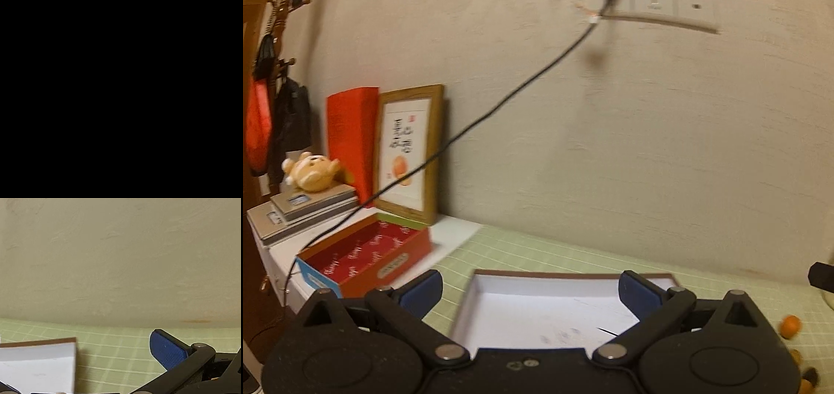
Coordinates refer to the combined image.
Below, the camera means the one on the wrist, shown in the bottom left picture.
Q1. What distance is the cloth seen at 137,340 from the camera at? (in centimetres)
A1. 47.7

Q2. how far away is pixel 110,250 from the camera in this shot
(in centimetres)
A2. 48.7

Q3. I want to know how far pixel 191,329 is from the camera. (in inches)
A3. 19.1

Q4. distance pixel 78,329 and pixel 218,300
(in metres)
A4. 0.327

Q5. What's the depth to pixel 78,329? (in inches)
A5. 21.0

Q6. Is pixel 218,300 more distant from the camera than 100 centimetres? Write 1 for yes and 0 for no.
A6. 0

